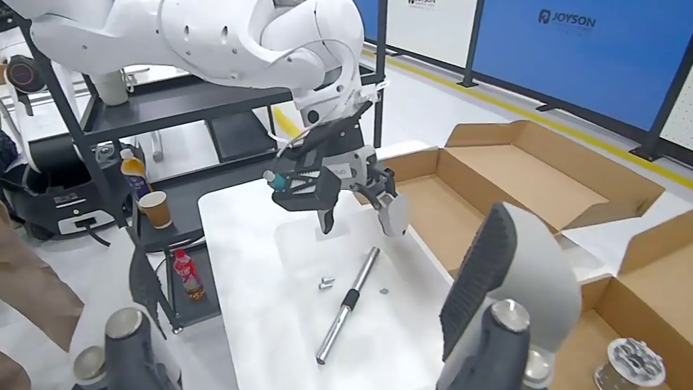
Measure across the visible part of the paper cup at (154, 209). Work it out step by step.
Physical size ~ 12.1 cm
Opposite edges: (150, 192), (159, 229)
Size in the image = sqrt((159 - 150)**2 + (229 - 192)**2) = 38 px
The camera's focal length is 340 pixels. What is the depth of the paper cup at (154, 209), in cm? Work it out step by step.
Distance = focal length * physical size / size in the image = 340 * 12.1 / 38 = 108.3 cm
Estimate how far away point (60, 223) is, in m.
1.614
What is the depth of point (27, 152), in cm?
150.7
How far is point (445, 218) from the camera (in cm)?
62.2
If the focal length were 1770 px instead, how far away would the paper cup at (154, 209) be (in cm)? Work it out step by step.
Distance = focal length * physical size / size in the image = 1770 * 12.1 / 38 = 563.6 cm
